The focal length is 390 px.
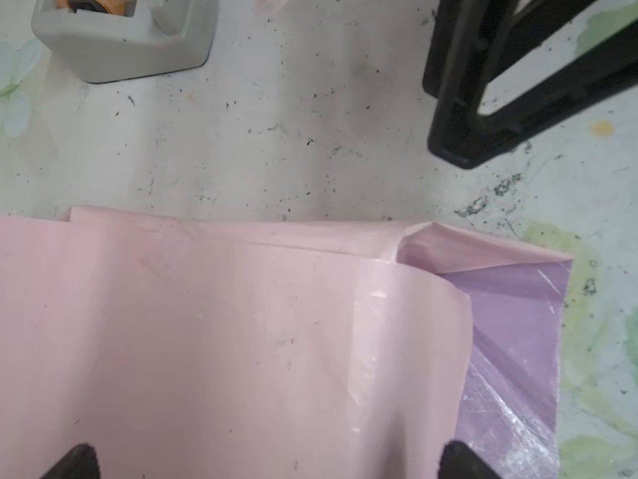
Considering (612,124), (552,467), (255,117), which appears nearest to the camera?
(552,467)

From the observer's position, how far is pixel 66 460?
0.258ft

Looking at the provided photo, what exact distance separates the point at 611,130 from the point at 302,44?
0.528ft

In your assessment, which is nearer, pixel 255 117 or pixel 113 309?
pixel 113 309

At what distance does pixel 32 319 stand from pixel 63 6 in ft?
0.64

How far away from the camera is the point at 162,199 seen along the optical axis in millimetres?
245

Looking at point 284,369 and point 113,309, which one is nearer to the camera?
point 284,369

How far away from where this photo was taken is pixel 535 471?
0.17 meters

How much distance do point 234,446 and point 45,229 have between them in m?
0.12

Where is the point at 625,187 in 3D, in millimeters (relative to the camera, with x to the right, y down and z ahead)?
(128, -20, 185)

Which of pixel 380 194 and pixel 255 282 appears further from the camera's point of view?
pixel 380 194

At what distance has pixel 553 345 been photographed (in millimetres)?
178

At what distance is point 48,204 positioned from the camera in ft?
0.89

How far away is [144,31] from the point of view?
239mm

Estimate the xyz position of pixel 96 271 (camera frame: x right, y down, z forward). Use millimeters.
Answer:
(-92, 12, 150)

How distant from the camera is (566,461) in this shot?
16.9 centimetres

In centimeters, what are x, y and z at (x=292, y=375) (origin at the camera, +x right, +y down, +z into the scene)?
(-0.9, 4.0, 12.2)

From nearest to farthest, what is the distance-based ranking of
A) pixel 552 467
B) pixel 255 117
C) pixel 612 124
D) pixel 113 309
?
pixel 113 309 < pixel 552 467 < pixel 612 124 < pixel 255 117

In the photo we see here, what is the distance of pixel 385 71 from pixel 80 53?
204 millimetres

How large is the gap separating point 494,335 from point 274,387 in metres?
0.11

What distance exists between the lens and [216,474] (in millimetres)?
123

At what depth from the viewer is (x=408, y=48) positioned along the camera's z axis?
8.78 inches

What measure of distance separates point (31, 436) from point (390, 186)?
7.57 inches
